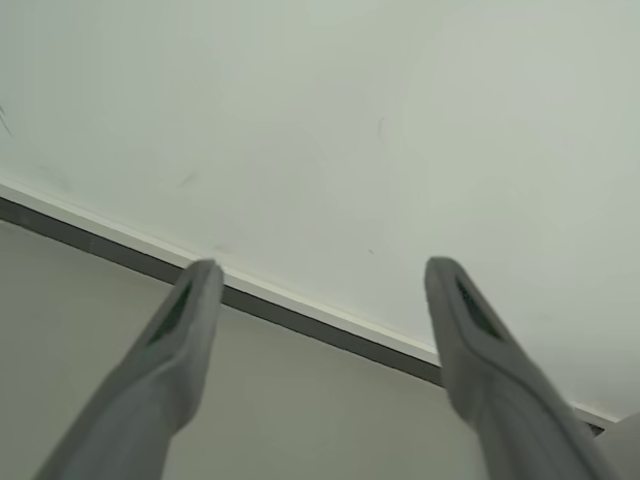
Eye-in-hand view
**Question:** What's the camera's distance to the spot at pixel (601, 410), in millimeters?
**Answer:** Its depth is about 898 mm.

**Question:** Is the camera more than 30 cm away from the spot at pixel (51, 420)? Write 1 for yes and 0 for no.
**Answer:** 1

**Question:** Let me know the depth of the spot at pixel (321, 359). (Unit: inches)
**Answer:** Roughly 32 in from the viewpoint.

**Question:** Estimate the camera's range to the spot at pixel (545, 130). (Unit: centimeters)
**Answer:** That's 63 cm.

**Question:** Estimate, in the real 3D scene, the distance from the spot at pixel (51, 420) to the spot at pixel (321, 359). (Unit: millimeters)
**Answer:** Somewhere around 400 mm.

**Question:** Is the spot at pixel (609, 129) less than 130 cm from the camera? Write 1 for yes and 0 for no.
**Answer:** 1

